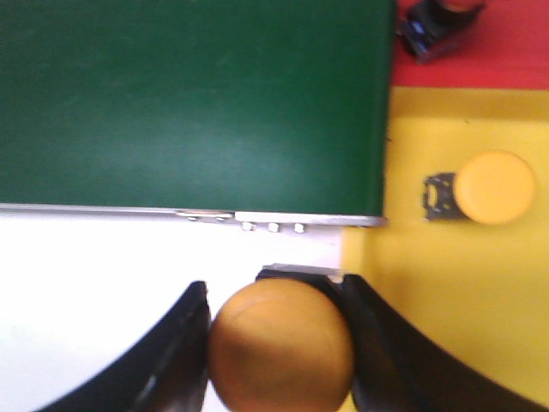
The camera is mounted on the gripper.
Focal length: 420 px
Identify whichever of the surface at x=93, y=307 and the surface at x=322, y=150 lies farther from the camera.
=> The surface at x=93, y=307
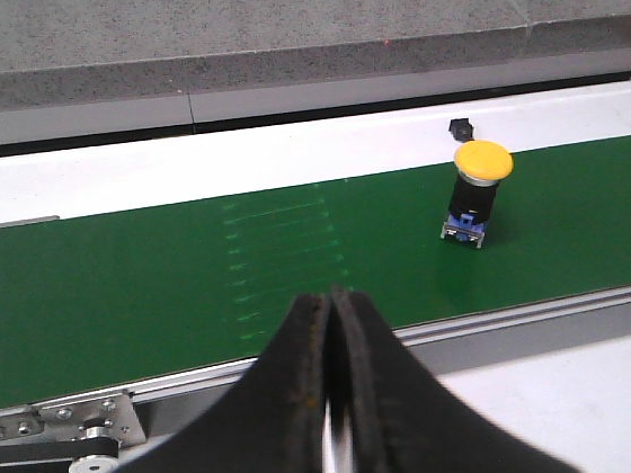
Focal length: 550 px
Identify whichever of the surface at x=45, y=235 and the surface at x=101, y=20 lies farther from the camera.
=> The surface at x=101, y=20
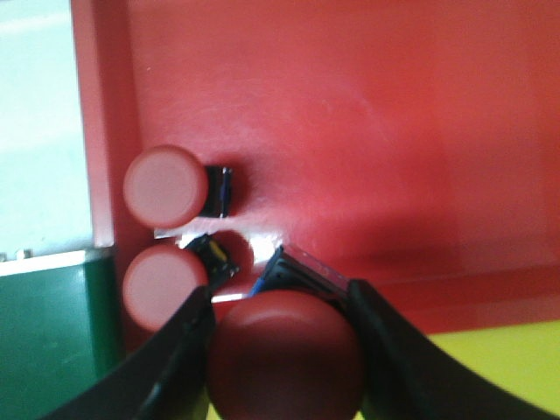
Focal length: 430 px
Identify whichever of the surface at x=129, y=22 and the surface at x=361, y=326 lies farther from the camera.
=> The surface at x=129, y=22
